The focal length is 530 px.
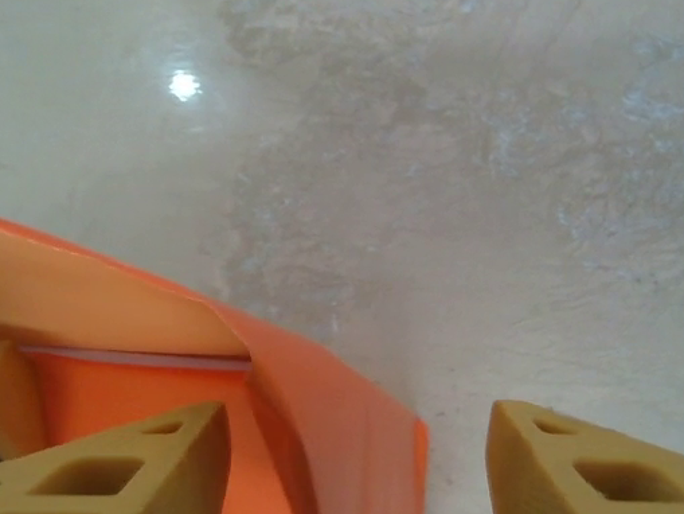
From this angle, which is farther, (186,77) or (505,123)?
(186,77)

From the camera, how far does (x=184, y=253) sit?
1.084 ft

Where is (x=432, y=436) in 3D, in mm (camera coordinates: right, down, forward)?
(45, 89, 266)

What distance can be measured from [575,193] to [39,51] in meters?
0.408

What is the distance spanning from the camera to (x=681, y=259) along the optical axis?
25.7 cm

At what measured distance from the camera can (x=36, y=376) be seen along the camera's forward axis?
0.529 ft

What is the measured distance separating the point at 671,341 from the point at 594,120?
0.123 m

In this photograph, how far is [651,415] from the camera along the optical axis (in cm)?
24.4

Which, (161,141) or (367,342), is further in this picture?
(161,141)

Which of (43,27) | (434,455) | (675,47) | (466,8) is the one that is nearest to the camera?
(434,455)

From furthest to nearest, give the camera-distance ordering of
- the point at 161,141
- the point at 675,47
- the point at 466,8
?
the point at 161,141, the point at 466,8, the point at 675,47

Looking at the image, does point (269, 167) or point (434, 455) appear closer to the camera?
point (434, 455)

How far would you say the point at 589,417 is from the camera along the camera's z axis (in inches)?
9.86

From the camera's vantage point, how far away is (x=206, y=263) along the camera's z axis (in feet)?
1.066

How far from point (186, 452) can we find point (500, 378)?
0.218 metres

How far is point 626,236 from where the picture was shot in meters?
0.267

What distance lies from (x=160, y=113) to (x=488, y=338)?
263mm

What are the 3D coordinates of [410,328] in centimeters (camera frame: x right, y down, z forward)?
(3.7, 3.8, 28.3)

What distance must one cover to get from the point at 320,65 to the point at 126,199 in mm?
156

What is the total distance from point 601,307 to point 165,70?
321 millimetres

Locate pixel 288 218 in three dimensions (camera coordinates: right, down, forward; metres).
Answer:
(-0.032, -0.023, 0.319)

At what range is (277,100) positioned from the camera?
0.344 meters

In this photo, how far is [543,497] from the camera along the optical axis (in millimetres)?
69
